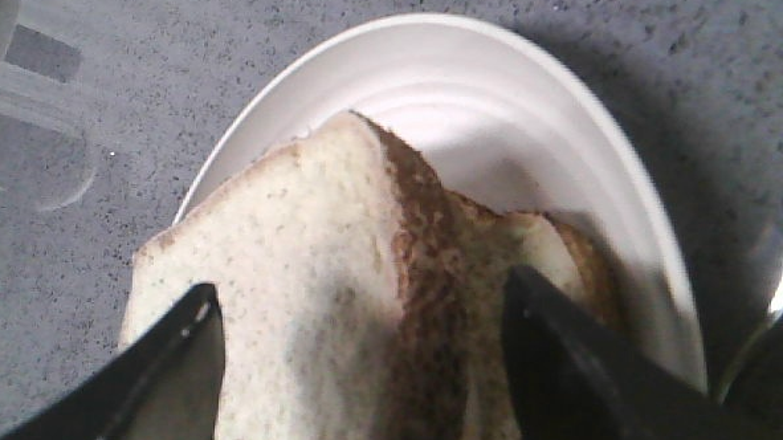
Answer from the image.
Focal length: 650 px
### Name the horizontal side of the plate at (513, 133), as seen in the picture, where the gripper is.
Left.

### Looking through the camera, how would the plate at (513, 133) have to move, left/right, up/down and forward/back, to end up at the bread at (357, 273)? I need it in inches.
Left: 1.5 inches, down: 1.1 inches, back: 1.6 inches.

